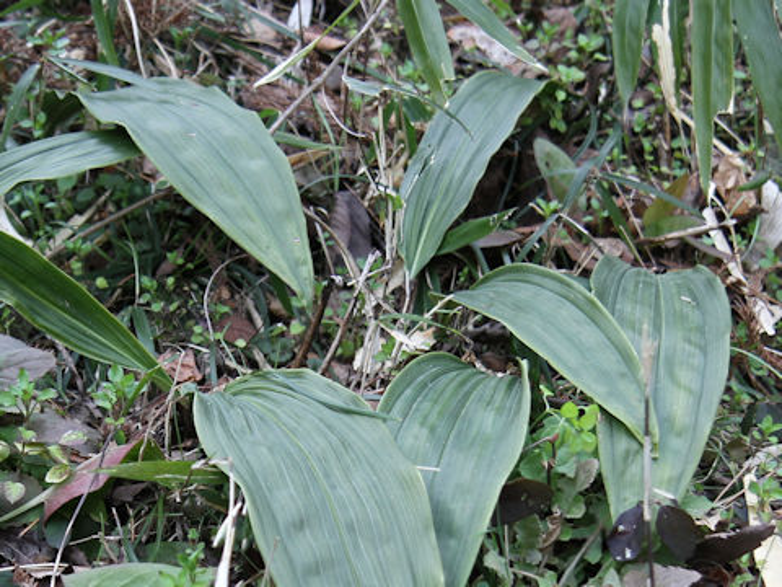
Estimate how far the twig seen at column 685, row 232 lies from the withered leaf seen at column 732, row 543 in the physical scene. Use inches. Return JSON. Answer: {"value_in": 13}
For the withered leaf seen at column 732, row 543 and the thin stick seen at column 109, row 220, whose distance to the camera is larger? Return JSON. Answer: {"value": "thin stick"}
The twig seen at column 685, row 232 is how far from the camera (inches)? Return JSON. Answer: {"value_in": 40}
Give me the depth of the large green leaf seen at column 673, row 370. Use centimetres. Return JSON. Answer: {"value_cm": 80}
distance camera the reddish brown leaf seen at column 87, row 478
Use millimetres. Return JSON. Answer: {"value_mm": 769}
